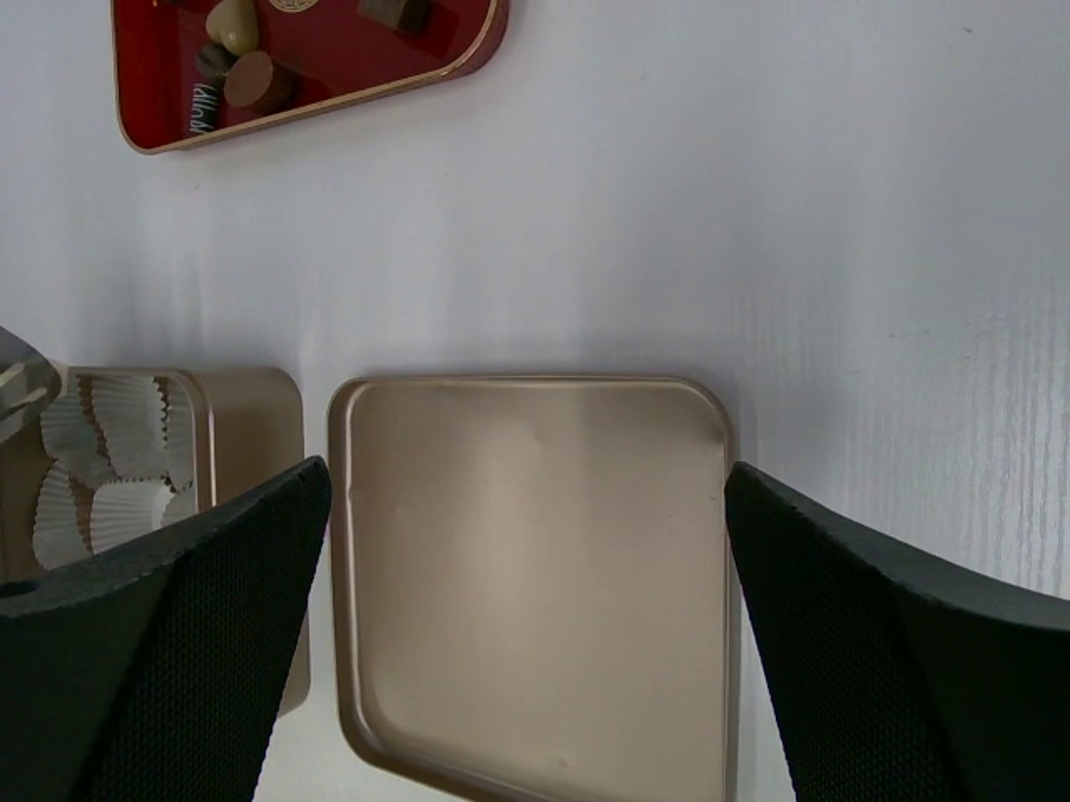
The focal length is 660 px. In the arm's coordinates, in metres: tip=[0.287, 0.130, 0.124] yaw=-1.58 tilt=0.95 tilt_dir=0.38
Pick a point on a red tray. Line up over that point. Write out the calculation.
Red tray: at (346, 57)
Going straight down, the gripper lands at: (665, 444)
Gap right in the image ≈ -0.150 m
Gap up in the image ≈ 0.173 m
Image right, in the arm's axes = (cos(yaw), sin(yaw)) = (cos(-1.58), sin(-1.58)) = (-0.009, -1.000)
Image up, in the arm's axes = (-sin(yaw), cos(yaw)) = (1.000, -0.009)
Move = gap right × image right + gap up × image up = -0.150 × (-0.009, -1.000) + 0.173 × (1.000, -0.009) = (0.174, 0.148) m
Goal = tip + move = (0.287, 0.130) + (0.174, 0.148) = (0.461, 0.278) m
Distance to move = √(0.174² + 0.148²) = 0.228 m
Lined up already (within 0.02 m)? 0.228 ≥ 0.02, so no
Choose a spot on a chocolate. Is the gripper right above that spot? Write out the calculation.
Chocolate: at (258, 84)
Going straight down, the gripper lands at: (665, 444)
Gap right in the image ≈ -0.188 m
Gap up in the image ≈ 0.161 m
Image right, in the arm's axes = (cos(yaw), sin(yaw)) = (cos(-1.58), sin(-1.58)) = (-0.009, -1.000)
Image up, in the arm's axes = (-sin(yaw), cos(yaw)) = (1.000, -0.009)
Move = gap right × image right + gap up × image up = -0.188 × (-0.009, -1.000) + 0.161 × (1.000, -0.009) = (0.163, 0.187) m
Goal = tip + move = (0.287, 0.130) + (0.163, 0.187) = (0.450, 0.317) m
Distance to move = √(0.163² + 0.187²) = 0.248 m
Lined up (within 0.02 m)? 0.248 ≥ 0.02, so no
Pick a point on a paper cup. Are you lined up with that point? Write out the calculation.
Paper cup: at (127, 401)
Going straight down, the gripper lands at: (665, 444)
Gap right in the image ≈ -0.276 m
Gap up in the image ≈ 0.010 m
Image right, in the arm's axes = (cos(yaw), sin(yaw)) = (cos(-1.58), sin(-1.58)) = (-0.009, -1.000)
Image up, in the arm's axes = (-sin(yaw), cos(yaw)) = (1.000, -0.009)
Move = gap right × image right + gap up × image up = -0.276 × (-0.009, -1.000) + 0.010 × (1.000, -0.009) = (0.012, 0.276) m
Goal = tip + move = (0.287, 0.130) + (0.012, 0.276) = (0.299, 0.406) m
Distance to move = √(0.012² + 0.276²) = 0.276 m
Lined up (within 0.02 m)? 0.276 ≥ 0.02, so no
